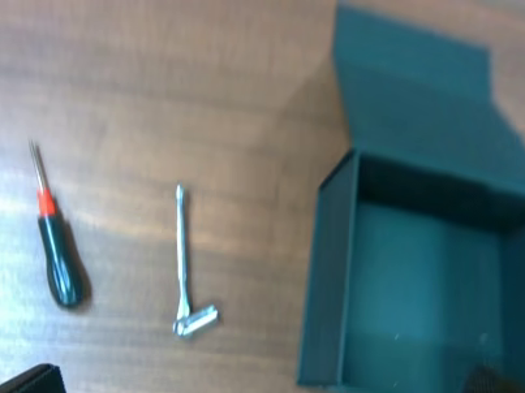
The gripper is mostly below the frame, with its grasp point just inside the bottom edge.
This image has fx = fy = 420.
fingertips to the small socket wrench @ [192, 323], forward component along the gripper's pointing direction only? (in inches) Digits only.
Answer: 7.7
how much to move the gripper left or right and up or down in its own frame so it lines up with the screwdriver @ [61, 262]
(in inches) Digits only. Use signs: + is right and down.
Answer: -6.0, 3.4
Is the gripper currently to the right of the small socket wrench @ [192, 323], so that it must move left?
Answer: Yes.
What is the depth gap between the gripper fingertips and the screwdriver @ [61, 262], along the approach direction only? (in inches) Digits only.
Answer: 8.0
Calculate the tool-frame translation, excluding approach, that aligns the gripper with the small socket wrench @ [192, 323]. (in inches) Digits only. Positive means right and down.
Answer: -2.3, 5.3
